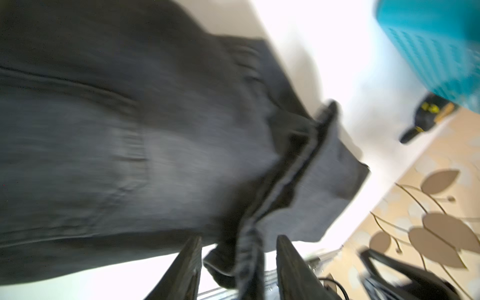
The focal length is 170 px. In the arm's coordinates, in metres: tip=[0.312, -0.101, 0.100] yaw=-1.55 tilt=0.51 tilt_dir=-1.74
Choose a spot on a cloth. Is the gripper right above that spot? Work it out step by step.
Cloth: pixel (162, 141)
Going straight down, the gripper lands at: (198, 171)
Error right in the image ≈ -0.022 m
Error up in the image ≈ 0.031 m
Image right, in the arm's axes = (cos(yaw), sin(yaw)) = (cos(-1.55), sin(-1.55)) = (0.021, -1.000)
Image up, in the arm's axes = (-sin(yaw), cos(yaw)) = (1.000, 0.021)
Move = error right × image right + error up × image up = -0.022 × (0.021, -1.000) + 0.031 × (1.000, 0.021) = (0.031, 0.023) m
Target = tip + move = (0.312, -0.101) + (0.031, 0.023) = (0.343, -0.078) m
Distance to move = √(0.031² + 0.023²) = 0.039 m
Lined up (within 0.02 m)? 0.039 ≥ 0.02, so no
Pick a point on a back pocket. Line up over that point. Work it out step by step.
Back pocket: pixel (74, 161)
Going straight down, the gripper lands at: (198, 171)
Error right in the image ≈ -0.074 m
Error up in the image ≈ 0.031 m
Image right, in the arm's axes = (cos(yaw), sin(yaw)) = (cos(-1.55), sin(-1.55)) = (0.021, -1.000)
Image up, in the arm's axes = (-sin(yaw), cos(yaw)) = (1.000, 0.021)
Move = error right × image right + error up × image up = -0.074 × (0.021, -1.000) + 0.031 × (1.000, 0.021) = (0.029, 0.075) m
Target = tip + move = (0.312, -0.101) + (0.029, 0.075) = (0.341, -0.026) m
Distance to move = √(0.029² + 0.075²) = 0.080 m
Lined up already (within 0.02 m)? 0.080 ≥ 0.02, so no
